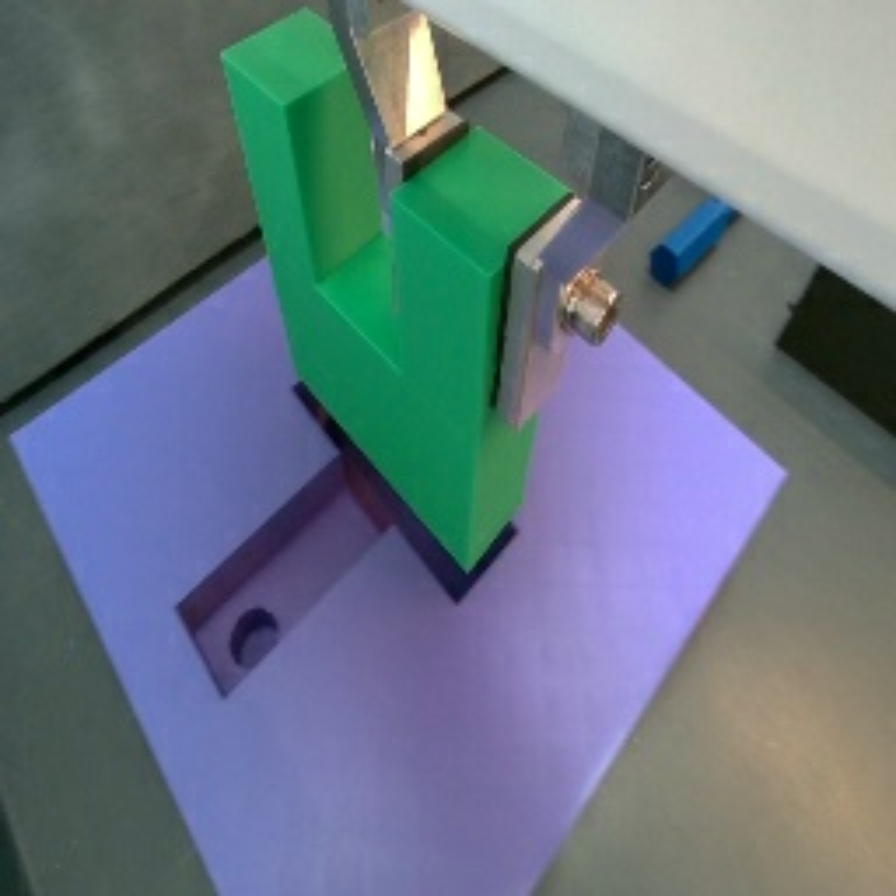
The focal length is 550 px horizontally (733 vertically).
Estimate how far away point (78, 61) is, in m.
0.300
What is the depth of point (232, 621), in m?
0.214
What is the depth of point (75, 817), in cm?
21.2
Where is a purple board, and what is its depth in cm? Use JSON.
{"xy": [400, 740], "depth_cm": 17.7}
